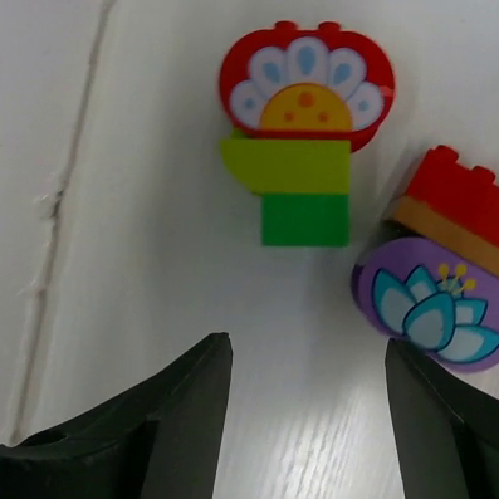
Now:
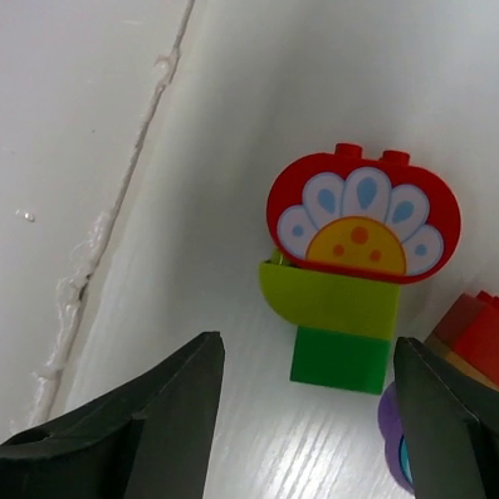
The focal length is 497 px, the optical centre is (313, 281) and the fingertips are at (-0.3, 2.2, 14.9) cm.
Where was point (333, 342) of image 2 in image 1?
[297, 203]
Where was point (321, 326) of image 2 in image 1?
[283, 191]
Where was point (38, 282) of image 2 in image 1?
[11, 205]
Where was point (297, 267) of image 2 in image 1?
[253, 137]
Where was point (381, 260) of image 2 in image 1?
[329, 120]
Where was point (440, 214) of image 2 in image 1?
[376, 71]
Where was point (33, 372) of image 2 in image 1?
[19, 293]
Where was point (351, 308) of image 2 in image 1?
[308, 168]
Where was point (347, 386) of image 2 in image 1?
[315, 243]
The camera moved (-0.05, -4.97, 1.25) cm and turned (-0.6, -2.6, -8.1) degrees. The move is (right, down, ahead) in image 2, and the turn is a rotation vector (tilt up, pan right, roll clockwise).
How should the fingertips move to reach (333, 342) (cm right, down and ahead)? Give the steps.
In image 1: (297, 203)
Lens distortion: small
Without the rotation = (297, 203) rotated by (0.6, 2.6, 8.1) degrees = (331, 198)
Shift in y = 198 − 342 = -144 px
Pixels from centre = 198 − 281 = -83 px
Depth = (focal length × move down − pixels from centre × move ahead) / shift = (497 × (-4.97) − (-83) × 1.25) / (-144) = (-2470.09 − (-103.75)) / (-144) = -2366.34 / (-144) = 16.4 cm
Right of the camera = (x − centre x) × depth / focal length = (333 − 313) × 16.4 / 497 = 0.7 cm
Down from the camera = (y − centre y) × depth / focal length = (342 − 281) × 16.4 / 497 = 2.0 cm
Offset = (right, down, depth) − fingertips = (0.7, 2.0, 16.4) − (-0.3, 2.2, 14.9) = (1.0, -0.2, 1.5) cm
Between the fingers? maybe
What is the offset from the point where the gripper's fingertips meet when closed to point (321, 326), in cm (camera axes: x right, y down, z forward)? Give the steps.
In image 1: (283, 191)
Lens distortion: small
Without the rotation = (283, 191) rotated by (0.6, 2.6, 8.1) degrees = (319, 184)
Shift in y = 184 − 326 = -142 px
Pixels from centre = 184 − 281 = -97 px
Depth = (focal length × move down − pixels from centre × move ahead) / shift = (497 × (-4.97) − (-97) × 1.25) / (-142) = (-2470.09 − (-121.25)) / (-142) = -2348.84 / (-142) = 16.5 cm
Right of the camera = (x − centre x) × depth / focal length = (321 − 313) × 16.5 / 497 = 0.3 cm
Down from the camera = (y − centre y) × depth / focal length = (326 − 281) × 16.5 / 497 = 1.5 cm
Offset = (right, down, depth) − fingertips = (0.3, 1.5, 16.5) − (-0.3, 2.2, 14.9) = (0.6, -0.7, 1.6) cm
Between the fingers? no
